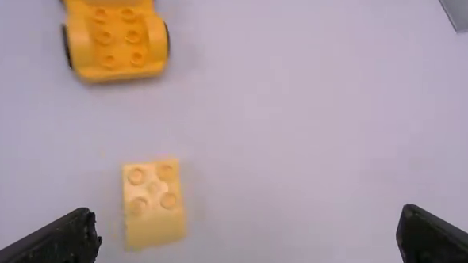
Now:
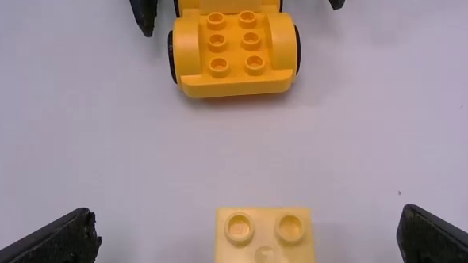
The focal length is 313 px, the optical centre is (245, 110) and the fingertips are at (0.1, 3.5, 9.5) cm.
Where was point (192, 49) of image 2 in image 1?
[85, 45]
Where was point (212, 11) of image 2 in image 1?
[96, 5]
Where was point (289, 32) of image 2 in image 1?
[161, 32]
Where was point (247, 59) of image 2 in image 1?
[130, 55]
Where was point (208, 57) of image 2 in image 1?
[98, 53]
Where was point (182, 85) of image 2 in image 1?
[80, 75]
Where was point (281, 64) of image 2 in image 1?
[156, 57]
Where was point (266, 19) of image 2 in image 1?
[143, 18]
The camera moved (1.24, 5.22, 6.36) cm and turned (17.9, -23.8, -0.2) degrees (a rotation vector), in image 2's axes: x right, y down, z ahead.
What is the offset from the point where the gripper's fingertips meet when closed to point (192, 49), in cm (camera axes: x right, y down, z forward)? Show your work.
Match in image 1: (85, 45)
Lens distortion: small
With the camera's turn undone = (85, 45) rotated by (-17.9, 23.8, 0.2) degrees = (229, 147)
Shift in y = 147 - 49 = 98 px
Pixels from centre = 147 - 110 = 37 px
Depth = (focal length * move down - pixels from centre * move ahead) / shift = (313 * 5.22 - 37 * 6.36) / 98 = (1633.86 - 235.32) / 98 = 1398.54 / 98 = 14.3 cm
Right of the camera = (x - centre x) * depth / focal length = (192 - 245) * 14.3 / 313 = -2.4 cm
Down from the camera = (y - centre y) * depth / focal length = (49 - 110) * 14.3 / 313 = -2.8 cm
From the fingertips = (right, down, depth) - fingertips = (-2.4, -2.8, 14.3) - (0.1, 3.5, 9.5) = (-2.5, -6.3, 4.8) cm
Would the fingertips close on that exact spot? no
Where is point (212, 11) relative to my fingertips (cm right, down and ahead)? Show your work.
Match in image 1: (96, 5)
Lens distortion: small
With the camera's turn undone = (96, 5) rotated by (-17.9, 23.8, 0.2) degrees = (240, 112)
Shift in y = 112 - 11 = 101 px
Pixels from centre = 112 - 110 = 2 px
Depth = (focal length * move down - pixels from centre * move ahead) / shift = (313 * 5.22 - 2 * 6.36) / 101 = (1633.86 - 12.72) / 101 = 1621.14 / 101 = 16.1 cm
Right of the camera = (x - centre x) * depth / focal length = (212 - 245) * 16.1 / 313 = -1.7 cm
Down from the camera = (y - centre y) * depth / focal length = (11 - 110) * 16.1 / 313 = -5.1 cm
From the fingertips = (right, down, depth) - fingertips = (-1.7, -5.1, 16.1) - (0.1, 3.5, 9.5) = (-1.8, -8.6, 6.6) cm
Would the fingertips close on that exact spot? no
